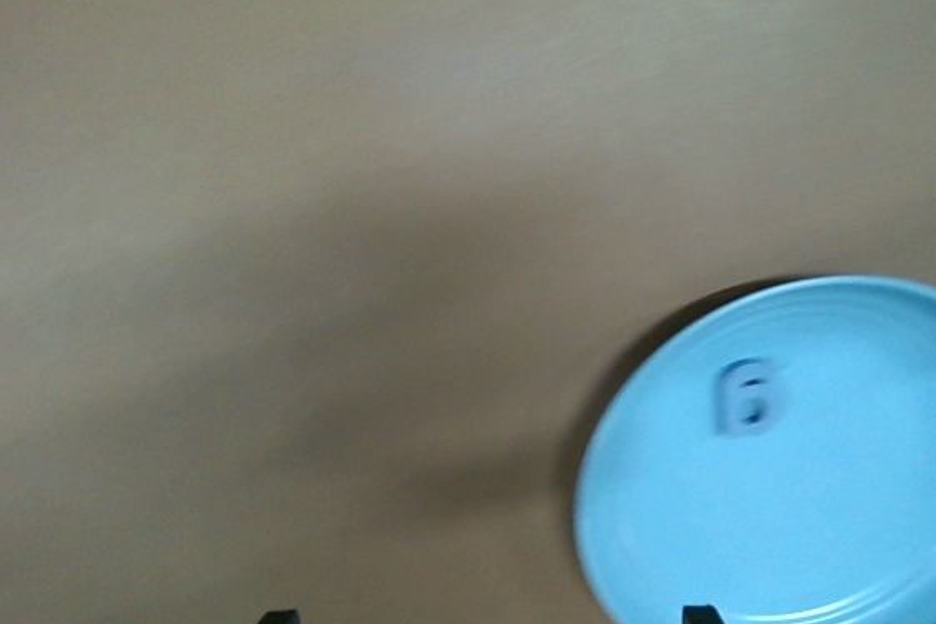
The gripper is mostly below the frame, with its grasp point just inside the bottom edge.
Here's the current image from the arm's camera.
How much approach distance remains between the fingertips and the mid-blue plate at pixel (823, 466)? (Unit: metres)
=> 0.125 metres
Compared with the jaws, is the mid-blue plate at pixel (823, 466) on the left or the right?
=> Right
